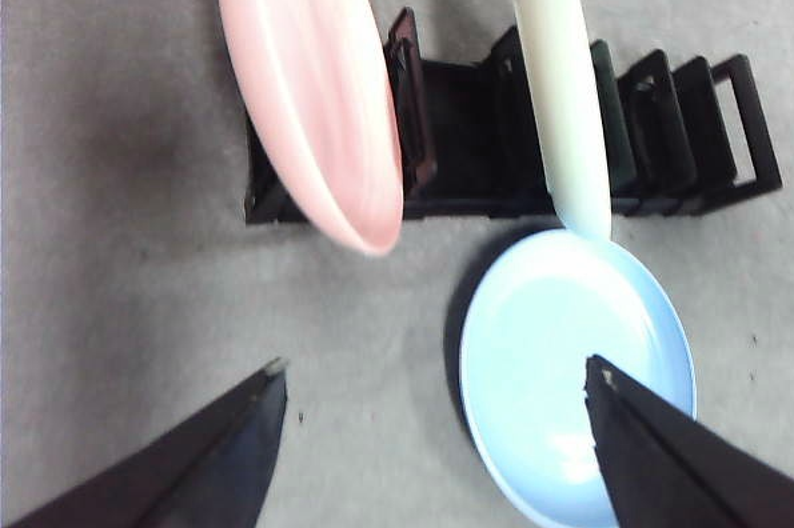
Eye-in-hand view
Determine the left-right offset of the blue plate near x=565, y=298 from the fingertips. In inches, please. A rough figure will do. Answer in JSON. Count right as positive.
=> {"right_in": 4}
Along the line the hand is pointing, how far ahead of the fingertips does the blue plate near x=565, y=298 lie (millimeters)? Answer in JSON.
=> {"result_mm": 299}
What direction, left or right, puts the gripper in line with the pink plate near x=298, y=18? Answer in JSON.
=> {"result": "left"}
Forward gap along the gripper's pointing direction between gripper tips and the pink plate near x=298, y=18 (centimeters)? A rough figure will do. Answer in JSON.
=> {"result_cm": 23}
